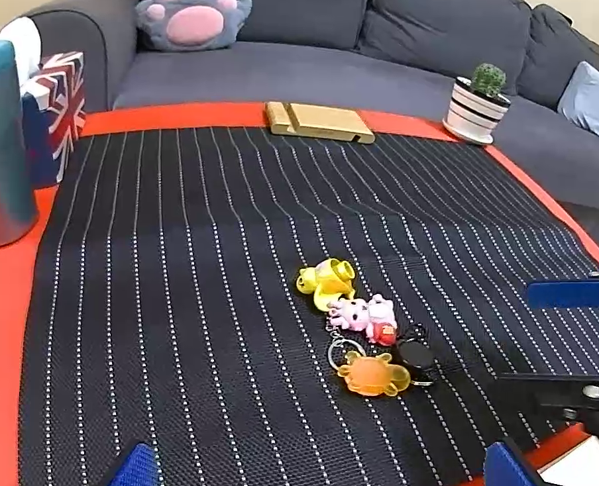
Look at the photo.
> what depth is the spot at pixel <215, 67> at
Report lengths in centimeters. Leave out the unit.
80.1
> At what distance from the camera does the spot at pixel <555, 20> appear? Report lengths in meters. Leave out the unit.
1.187
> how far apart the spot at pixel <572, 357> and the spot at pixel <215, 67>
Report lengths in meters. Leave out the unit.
0.809
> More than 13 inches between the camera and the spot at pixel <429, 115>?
Yes
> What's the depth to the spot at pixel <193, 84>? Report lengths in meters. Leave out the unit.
0.701
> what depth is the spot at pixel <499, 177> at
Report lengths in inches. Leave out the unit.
20.8
